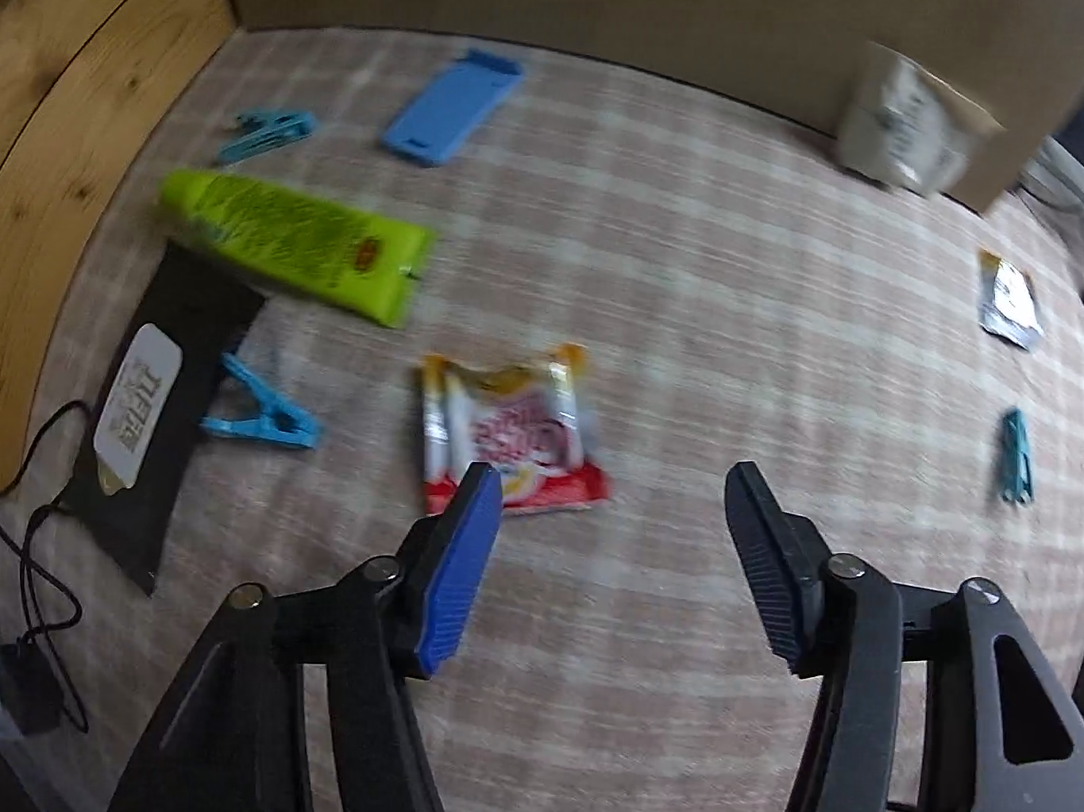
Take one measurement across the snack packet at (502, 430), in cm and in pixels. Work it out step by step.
Actual size ~ 5.9 cm
Edges: (425, 437), (588, 424)
Size in the image = sqrt((588 - 425)**2 + (437 - 424)**2) = 164 px
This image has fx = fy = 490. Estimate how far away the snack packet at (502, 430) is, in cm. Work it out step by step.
Depth = focal length * actual size / size in the image = 490 * 5.9 / 164 = 17.6 cm
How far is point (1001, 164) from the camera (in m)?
0.23
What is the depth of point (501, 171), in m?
0.21
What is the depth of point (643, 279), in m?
0.20
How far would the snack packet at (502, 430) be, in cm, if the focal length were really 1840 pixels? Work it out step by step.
Depth = focal length * actual size / size in the image = 1840 * 5.9 / 164 = 66.2 cm
